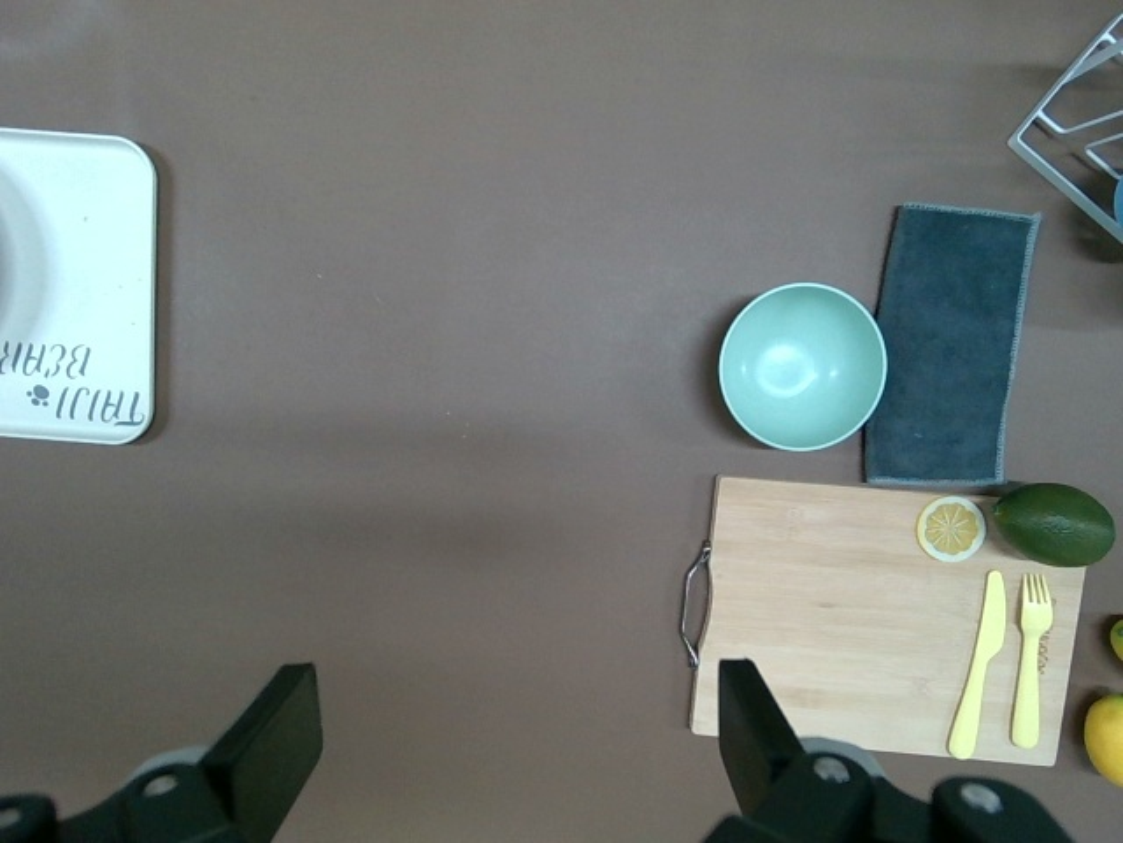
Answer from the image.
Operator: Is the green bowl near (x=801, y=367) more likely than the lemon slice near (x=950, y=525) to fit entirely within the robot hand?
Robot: No.
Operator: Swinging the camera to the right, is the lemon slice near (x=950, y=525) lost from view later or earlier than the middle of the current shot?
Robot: Later.
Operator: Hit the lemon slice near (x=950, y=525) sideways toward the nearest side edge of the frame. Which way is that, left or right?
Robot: Right.
